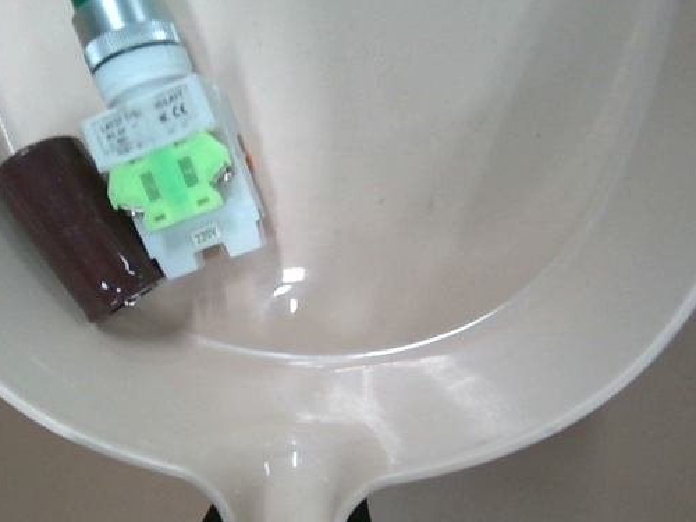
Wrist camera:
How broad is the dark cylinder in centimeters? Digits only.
2.4
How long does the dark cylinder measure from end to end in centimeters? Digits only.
5.1
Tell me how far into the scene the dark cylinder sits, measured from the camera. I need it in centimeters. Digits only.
15.3
